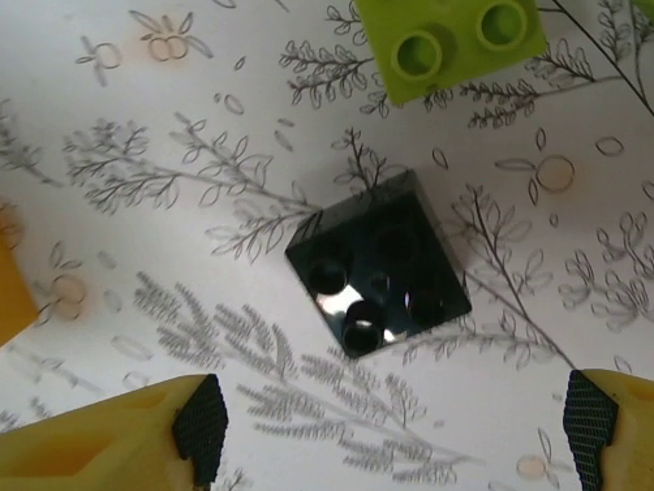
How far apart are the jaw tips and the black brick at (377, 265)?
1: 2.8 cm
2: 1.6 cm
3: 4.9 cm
1

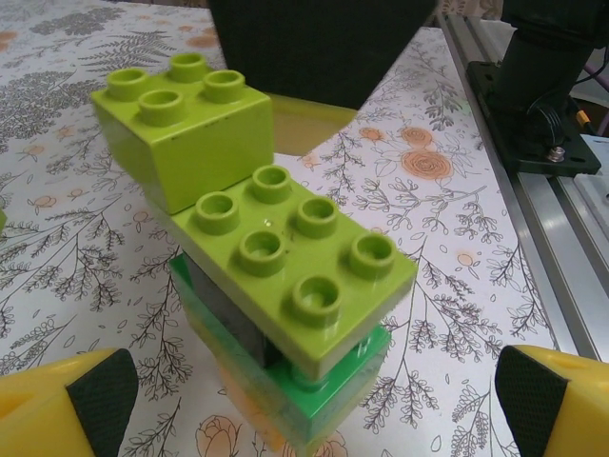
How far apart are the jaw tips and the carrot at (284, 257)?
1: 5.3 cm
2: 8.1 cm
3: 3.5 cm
3

